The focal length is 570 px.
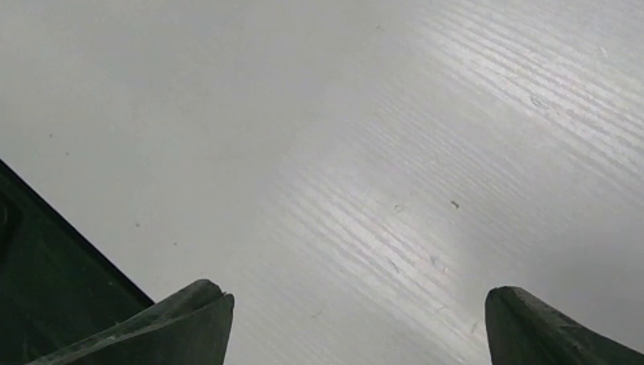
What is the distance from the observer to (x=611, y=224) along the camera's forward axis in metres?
0.227

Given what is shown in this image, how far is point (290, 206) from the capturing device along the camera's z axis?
0.294 metres

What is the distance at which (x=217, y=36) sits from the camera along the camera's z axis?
31.8 centimetres

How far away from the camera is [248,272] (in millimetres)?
304

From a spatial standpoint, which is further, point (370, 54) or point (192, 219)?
point (192, 219)

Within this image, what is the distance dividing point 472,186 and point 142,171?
0.626ft

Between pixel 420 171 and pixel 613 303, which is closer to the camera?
pixel 613 303

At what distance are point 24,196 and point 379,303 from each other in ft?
0.817

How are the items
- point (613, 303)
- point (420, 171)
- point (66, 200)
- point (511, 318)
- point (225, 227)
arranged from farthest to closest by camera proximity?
point (66, 200) → point (225, 227) → point (420, 171) → point (613, 303) → point (511, 318)

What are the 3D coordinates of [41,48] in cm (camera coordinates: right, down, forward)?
(-17.6, -8.4, 37.8)

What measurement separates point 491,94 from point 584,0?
5.3cm

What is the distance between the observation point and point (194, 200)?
321mm

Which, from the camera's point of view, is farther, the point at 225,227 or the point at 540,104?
the point at 225,227

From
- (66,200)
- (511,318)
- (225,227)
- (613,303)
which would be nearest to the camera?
(511,318)

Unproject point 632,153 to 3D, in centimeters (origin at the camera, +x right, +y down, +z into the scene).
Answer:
(12.8, -1.2, 22.5)

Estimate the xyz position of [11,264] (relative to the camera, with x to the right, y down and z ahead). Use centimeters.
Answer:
(-20.2, 5.4, 38.2)

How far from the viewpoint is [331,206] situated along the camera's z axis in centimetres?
28.4

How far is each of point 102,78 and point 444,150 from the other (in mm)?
214

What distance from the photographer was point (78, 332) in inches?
13.97

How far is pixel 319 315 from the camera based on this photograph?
0.932ft

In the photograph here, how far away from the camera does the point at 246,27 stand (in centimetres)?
31.0

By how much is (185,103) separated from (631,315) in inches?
9.79

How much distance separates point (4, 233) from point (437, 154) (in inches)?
11.24
